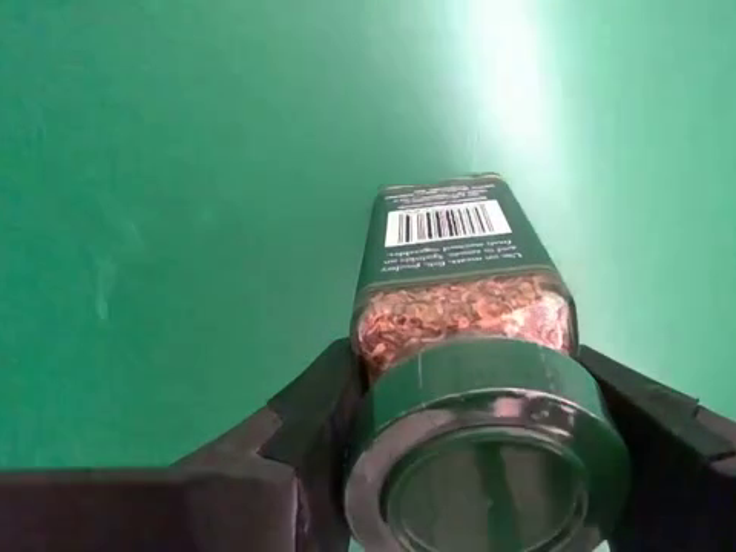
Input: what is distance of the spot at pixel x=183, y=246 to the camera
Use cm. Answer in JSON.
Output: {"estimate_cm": 22.0}
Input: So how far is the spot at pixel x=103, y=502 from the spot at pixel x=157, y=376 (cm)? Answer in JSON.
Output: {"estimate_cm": 21.9}
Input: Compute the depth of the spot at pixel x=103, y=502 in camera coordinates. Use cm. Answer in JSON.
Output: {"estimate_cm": 3.6}
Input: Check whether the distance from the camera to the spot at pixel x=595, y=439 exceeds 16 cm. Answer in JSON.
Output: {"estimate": false}
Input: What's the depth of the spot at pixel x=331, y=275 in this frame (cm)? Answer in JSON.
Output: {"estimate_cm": 21.6}
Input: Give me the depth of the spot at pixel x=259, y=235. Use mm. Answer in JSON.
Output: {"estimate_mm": 215}
